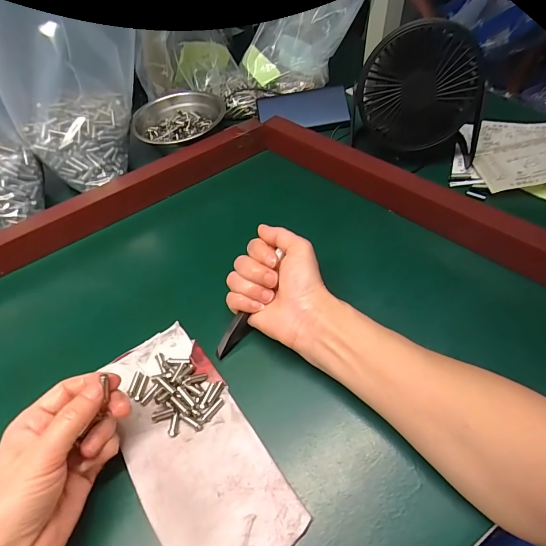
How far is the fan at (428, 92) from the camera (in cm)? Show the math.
Endpoints: (420, 19), (420, 150)
Actual size ≈ 15.1 cm
Apparent size = 150 - 19 = 131 px
Focal length ≈ 360 px
Distance = focal length · actual size / apparent size = 360 · 15.1 / 131 = 41.5 cm
